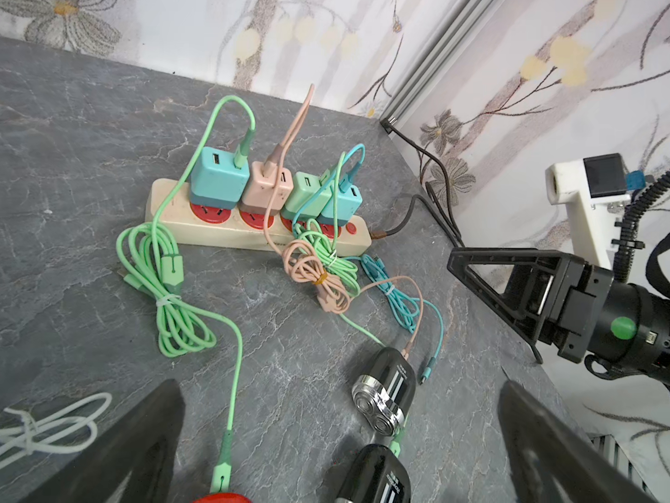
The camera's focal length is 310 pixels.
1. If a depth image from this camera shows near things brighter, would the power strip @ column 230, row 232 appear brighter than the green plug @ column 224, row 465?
no
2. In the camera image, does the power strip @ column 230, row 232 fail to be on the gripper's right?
yes
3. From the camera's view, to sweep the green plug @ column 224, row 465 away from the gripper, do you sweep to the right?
no
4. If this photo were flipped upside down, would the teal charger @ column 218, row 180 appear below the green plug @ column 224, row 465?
yes
